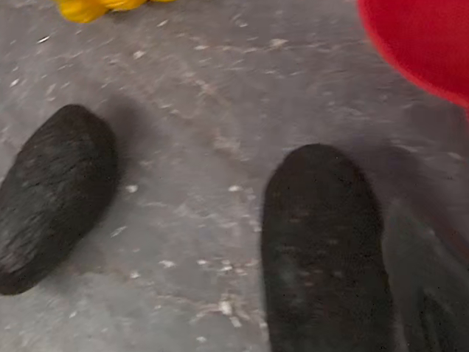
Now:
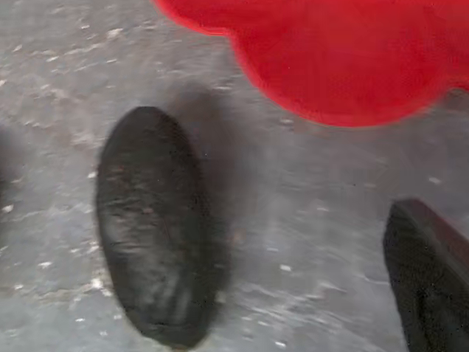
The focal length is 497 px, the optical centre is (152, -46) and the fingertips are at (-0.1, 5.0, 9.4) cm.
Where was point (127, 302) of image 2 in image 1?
out of view
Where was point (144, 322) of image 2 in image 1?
out of view
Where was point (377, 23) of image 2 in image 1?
out of view
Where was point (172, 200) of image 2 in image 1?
[364, 271]
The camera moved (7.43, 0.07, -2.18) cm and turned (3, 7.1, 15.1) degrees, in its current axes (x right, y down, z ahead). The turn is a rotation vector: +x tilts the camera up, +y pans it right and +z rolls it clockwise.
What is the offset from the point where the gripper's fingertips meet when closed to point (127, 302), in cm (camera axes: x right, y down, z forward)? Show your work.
Same point in image 1: out of view, so can't triangulate
Estimated depth ≈ 20.6 cm
Right of the camera ≈ -1.0 cm
Down from the camera ≈ 13.6 cm
Offset = (right, down, depth) - fingertips = (-1.0, 13.6, 20.6) - (-0.1, 5.0, 9.4) = (-0.9, 8.6, 11.2) cm
Would closing now pinch that exact spot? no
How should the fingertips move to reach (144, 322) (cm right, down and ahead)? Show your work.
Same point in image 1: out of view, so can't triangulate
Estimated depth ≈ 20.3 cm
Right of the camera ≈ -0.3 cm
Down from the camera ≈ 14.1 cm
Offset = (right, down, depth) - fingertips = (-0.3, 14.1, 20.3) - (-0.1, 5.0, 9.4) = (-0.2, 9.1, 10.9) cm
Would closing now pinch that exact spot? no
